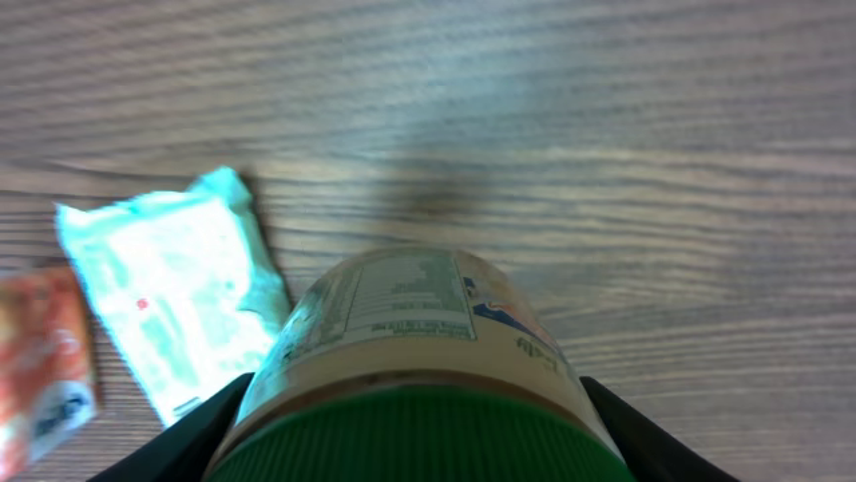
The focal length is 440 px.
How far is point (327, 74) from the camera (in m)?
0.187
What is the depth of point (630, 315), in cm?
20.1
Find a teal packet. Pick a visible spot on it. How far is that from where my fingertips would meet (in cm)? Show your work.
Where the fingertips would meet: at (423, 399), depth ≈ 9.5 cm
Teal packet: at (165, 249), depth ≈ 17.0 cm
Ahead = object depth − fingertip depth = 17.0 − 9.5 = 7.5 cm
Right of the fingertips ≈ -10.2 cm
Down from the fingertips ≈ -3.1 cm
Distance = √(ahead² + right² + down²) = √(7.5² + (-10.2)² + (-3.1)²) = 13.0 cm
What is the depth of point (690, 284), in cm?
19.8
